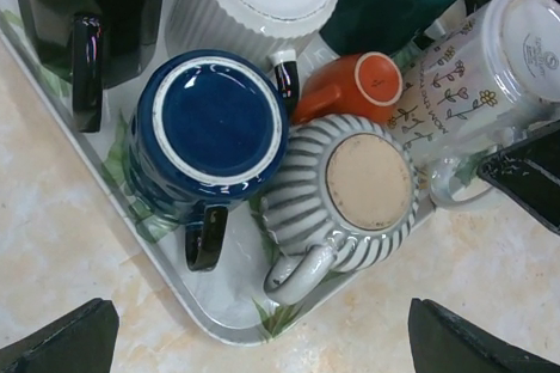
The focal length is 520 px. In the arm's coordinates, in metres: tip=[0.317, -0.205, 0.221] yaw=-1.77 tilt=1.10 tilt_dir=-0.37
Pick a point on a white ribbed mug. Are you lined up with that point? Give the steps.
White ribbed mug: pixel (253, 7)
Spot straight below the gripper: (161, 334)
Offset right in the image ≈ 0.025 m
Offset up in the image ≈ 0.168 m
Image right, in the arm's axes = (cos(yaw), sin(yaw)) = (cos(-1.77), sin(-1.77)) = (-0.198, -0.980)
Image up, in the arm's axes = (-sin(yaw), cos(yaw)) = (0.980, -0.198)
Move = offset right × image right + offset up × image up = 0.025 × (-0.198, -0.980) + 0.168 × (0.980, -0.198) = (0.160, -0.058) m
Goal = tip + move = (0.317, -0.205) + (0.160, -0.058) = (0.477, -0.263) m
Distance to move = √(0.160² + (-0.058)²) = 0.170 m
Lined up (within 0.02 m)? 0.170 ≥ 0.02, so no
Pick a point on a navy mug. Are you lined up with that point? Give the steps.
Navy mug: pixel (208, 127)
Spot straight below the gripper: (161, 334)
Offset right in the image ≈ 0.006 m
Offset up in the image ≈ 0.105 m
Image right, in the arm's axes = (cos(yaw), sin(yaw)) = (cos(-1.77), sin(-1.77)) = (-0.198, -0.980)
Image up, in the arm's axes = (-sin(yaw), cos(yaw)) = (0.980, -0.198)
Move = offset right × image right + offset up × image up = 0.006 × (-0.198, -0.980) + 0.105 × (0.980, -0.198) = (0.102, -0.027) m
Goal = tip + move = (0.317, -0.205) + (0.102, -0.027) = (0.419, -0.232) m
Distance to move = √(0.102² + (-0.027)²) = 0.106 m
Lined up (within 0.02 m)? 0.106 ≥ 0.02, so no
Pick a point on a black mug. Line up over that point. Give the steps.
Black mug: pixel (88, 0)
Spot straight below the gripper: (161, 334)
Offset right in the image ≈ -0.058 m
Offset up in the image ≈ 0.156 m
Image right, in the arm's axes = (cos(yaw), sin(yaw)) = (cos(-1.77), sin(-1.77)) = (-0.198, -0.980)
Image up, in the arm's axes = (-sin(yaw), cos(yaw)) = (0.980, -0.198)
Move = offset right × image right + offset up × image up = -0.058 × (-0.198, -0.980) + 0.156 × (0.980, -0.198) = (0.164, 0.026) m
Goal = tip + move = (0.317, -0.205) + (0.164, 0.026) = (0.481, -0.179) m
Distance to move = √(0.164² + 0.026²) = 0.166 m
Already lined up (within 0.02 m)? 0.166 ≥ 0.02, so no
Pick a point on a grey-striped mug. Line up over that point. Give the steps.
Grey-striped mug: pixel (342, 197)
Spot straight below the gripper: (161, 334)
Offset right in the image ≈ 0.089 m
Offset up in the image ≈ 0.077 m
Image right, in the arm's axes = (cos(yaw), sin(yaw)) = (cos(-1.77), sin(-1.77)) = (-0.198, -0.980)
Image up, in the arm's axes = (-sin(yaw), cos(yaw)) = (0.980, -0.198)
Move = offset right × image right + offset up × image up = 0.089 × (-0.198, -0.980) + 0.077 × (0.980, -0.198) = (0.058, -0.102) m
Goal = tip + move = (0.317, -0.205) + (0.058, -0.102) = (0.375, -0.307) m
Distance to move = √(0.058² + (-0.102)²) = 0.117 m
Already lined up (within 0.02 m)? 0.117 ≥ 0.02, so no
